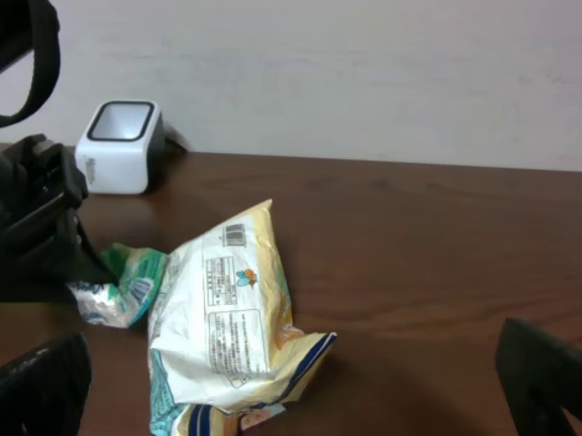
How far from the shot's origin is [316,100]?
0.562 metres

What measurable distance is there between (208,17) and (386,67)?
0.796 ft

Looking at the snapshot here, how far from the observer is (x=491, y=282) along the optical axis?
1.225 feet

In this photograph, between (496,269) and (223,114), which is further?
(223,114)

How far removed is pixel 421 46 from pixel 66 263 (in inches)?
19.05

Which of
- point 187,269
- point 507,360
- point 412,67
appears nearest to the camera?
point 507,360

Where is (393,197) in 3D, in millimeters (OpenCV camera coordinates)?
(129, -27, 509)

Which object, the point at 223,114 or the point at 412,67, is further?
the point at 223,114

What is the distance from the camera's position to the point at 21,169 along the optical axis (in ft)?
0.749

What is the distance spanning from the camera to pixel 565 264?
399 millimetres

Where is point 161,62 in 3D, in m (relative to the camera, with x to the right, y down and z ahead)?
(-0.180, -0.216, 0.549)

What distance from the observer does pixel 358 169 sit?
572 mm

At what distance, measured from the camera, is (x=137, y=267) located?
29.3cm

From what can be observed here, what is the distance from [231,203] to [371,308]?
221mm

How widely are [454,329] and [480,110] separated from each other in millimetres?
357

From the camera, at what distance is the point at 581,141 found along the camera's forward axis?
0.569 metres

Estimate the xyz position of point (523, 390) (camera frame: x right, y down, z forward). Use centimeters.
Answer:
(5.0, 3.8, 8.7)

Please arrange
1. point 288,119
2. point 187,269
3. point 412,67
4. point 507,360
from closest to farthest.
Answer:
1. point 507,360
2. point 187,269
3. point 412,67
4. point 288,119

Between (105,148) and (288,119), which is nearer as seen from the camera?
(105,148)

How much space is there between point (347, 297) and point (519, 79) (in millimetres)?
400

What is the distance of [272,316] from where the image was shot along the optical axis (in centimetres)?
26.1

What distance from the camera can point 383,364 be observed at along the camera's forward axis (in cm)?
29.2

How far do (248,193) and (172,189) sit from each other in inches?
3.91
